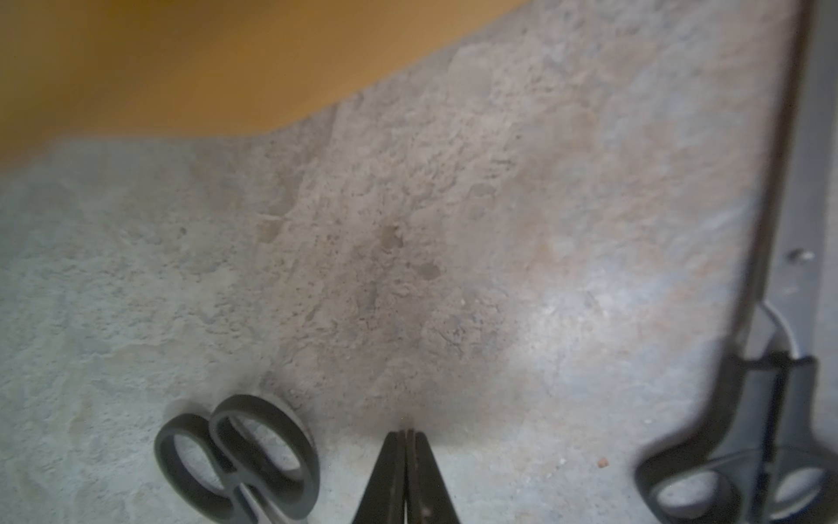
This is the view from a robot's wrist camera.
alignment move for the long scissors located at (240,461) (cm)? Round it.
6 left, then 1 down
